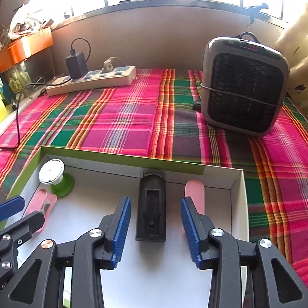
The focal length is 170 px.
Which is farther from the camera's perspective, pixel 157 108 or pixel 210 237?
pixel 157 108

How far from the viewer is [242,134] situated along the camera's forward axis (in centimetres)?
22.3

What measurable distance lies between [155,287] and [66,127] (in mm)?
276

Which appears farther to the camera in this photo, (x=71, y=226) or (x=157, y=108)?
(x=157, y=108)

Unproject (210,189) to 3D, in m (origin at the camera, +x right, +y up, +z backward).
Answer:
(0.060, -0.038, -0.166)

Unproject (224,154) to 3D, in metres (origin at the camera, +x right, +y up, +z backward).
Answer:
(0.092, 0.000, -0.201)

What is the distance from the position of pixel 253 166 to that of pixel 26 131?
0.41m

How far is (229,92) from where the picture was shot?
184 millimetres

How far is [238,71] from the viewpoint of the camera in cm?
16.3

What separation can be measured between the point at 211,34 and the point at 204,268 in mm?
525

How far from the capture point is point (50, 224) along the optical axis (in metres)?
0.15

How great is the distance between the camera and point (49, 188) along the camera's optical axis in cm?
17.7

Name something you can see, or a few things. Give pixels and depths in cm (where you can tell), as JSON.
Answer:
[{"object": "black charger", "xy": [77, 65], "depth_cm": 34.5}, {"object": "pink clip", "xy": [41, 204], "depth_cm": 13.7}, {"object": "grey fan heater", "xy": [246, 84], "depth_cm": 16.9}, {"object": "pink flat stick", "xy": [195, 194]}]

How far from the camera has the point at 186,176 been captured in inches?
6.38

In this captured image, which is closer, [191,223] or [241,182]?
[191,223]

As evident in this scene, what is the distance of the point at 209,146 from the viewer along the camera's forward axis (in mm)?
211

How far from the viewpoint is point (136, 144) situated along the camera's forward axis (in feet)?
0.72

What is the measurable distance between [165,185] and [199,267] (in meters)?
0.10
